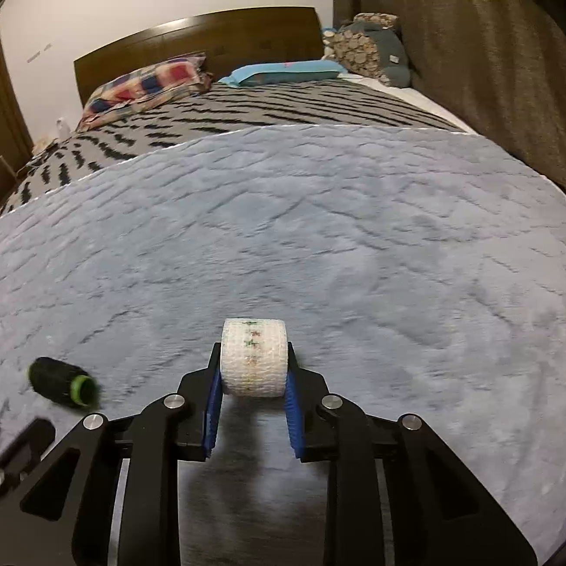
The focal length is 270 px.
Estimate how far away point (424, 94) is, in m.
0.685
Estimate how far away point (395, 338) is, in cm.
13.1
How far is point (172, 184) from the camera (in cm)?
29.6
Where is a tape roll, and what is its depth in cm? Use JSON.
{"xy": [254, 345], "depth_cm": 9.8}
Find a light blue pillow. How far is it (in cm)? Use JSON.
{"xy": [263, 73], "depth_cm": 89.1}
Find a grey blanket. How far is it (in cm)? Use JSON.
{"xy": [428, 274], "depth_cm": 15.8}
